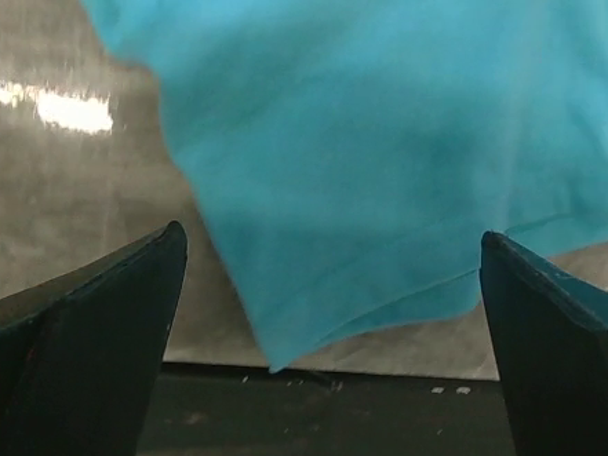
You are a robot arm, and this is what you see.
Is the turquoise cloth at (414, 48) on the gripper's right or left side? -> right
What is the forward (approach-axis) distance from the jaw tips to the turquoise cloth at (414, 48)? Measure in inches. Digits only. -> 2.2
